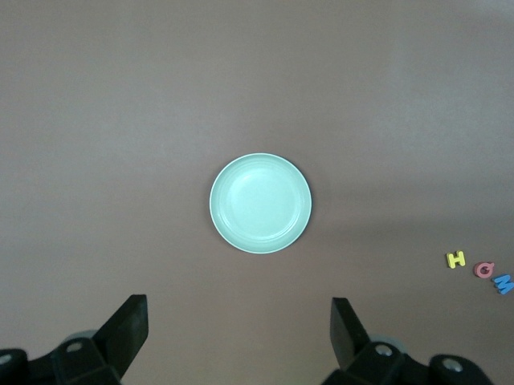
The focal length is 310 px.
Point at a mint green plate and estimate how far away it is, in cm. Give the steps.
Position in the image: (261, 202)
Edge pixels: (210, 203), (311, 203)
Apparent size = 311 - 210 = 101 px
Actual size: about 19.9 cm
Depth = focal length * actual size / apparent size = 310 * 19.9 / 101 = 61.1 cm
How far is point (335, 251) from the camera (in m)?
0.64
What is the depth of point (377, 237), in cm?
64.0
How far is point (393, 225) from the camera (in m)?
0.64
